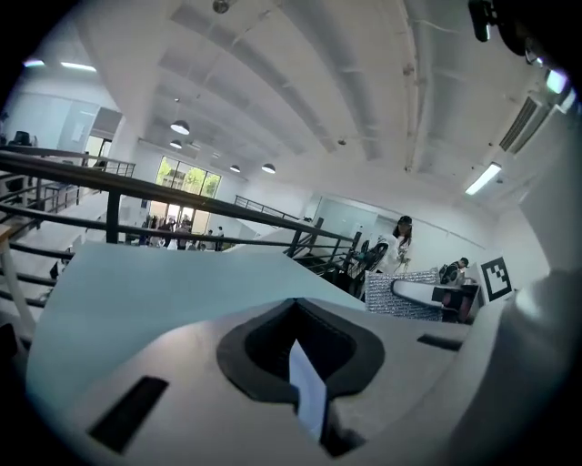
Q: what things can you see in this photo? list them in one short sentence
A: there's a dark railing, a pale blue-green surface, hanging lamps, ceiling lights, windows, a couple of people, and a black and white square marker.
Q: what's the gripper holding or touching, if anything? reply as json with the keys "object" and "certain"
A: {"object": "possibly a pale, flat, pointed piece in the dark opening, which may be part of the gripper itself", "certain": false}
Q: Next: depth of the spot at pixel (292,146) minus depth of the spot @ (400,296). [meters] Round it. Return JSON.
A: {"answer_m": 4.7}
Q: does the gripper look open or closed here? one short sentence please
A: i can't tell for sure, since the gripper's fingers aren't clearly visible in this view.
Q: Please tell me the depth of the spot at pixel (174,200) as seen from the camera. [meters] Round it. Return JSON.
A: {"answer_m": 0.6}
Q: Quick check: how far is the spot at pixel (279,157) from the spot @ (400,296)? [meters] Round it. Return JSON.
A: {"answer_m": 6.6}
